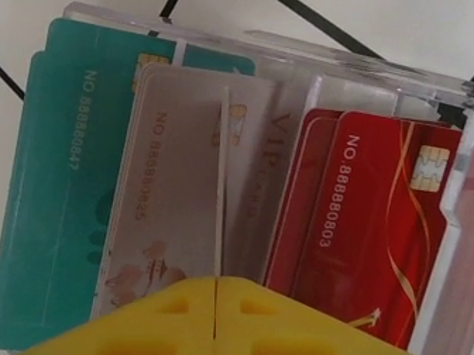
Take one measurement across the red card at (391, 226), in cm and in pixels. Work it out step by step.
Actual span ≈ 2.8 cm
Opposite edges: (315, 205), (440, 240)
Span in pixels = √((440 - 315)² + (240 - 205)²) = 130 px
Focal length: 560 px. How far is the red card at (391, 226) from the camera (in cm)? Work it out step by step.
Depth = focal length · actual span / span in pixels = 560 · 2.8 / 130 = 12.1 cm
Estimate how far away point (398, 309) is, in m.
0.123
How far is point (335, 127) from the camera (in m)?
0.122
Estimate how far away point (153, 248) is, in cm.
13.3
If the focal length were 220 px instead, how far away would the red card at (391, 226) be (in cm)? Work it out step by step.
Depth = focal length · actual span / span in pixels = 220 · 2.8 / 130 = 4.7 cm
